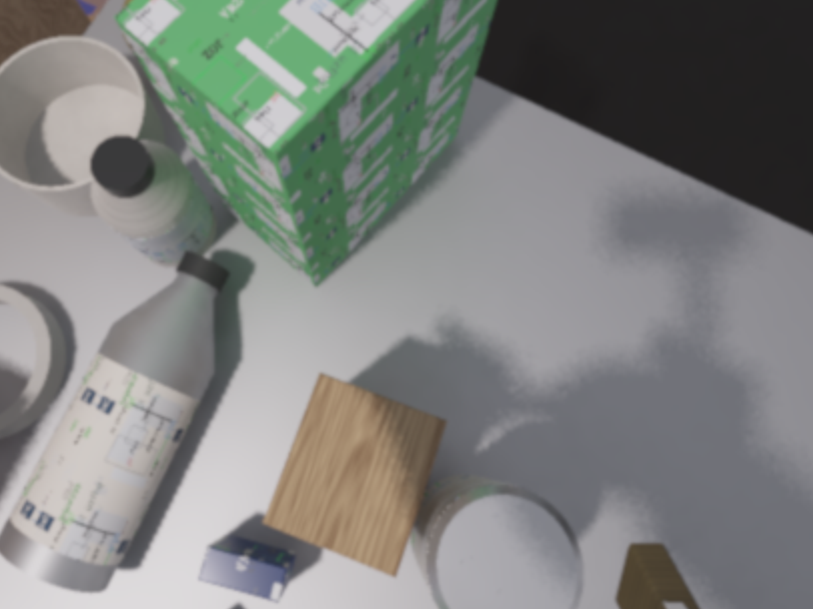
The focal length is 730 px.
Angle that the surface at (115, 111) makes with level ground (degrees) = 0
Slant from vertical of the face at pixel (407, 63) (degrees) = 0
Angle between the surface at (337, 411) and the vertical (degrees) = 90
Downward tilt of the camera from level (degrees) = 79
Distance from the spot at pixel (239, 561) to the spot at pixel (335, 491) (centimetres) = 10
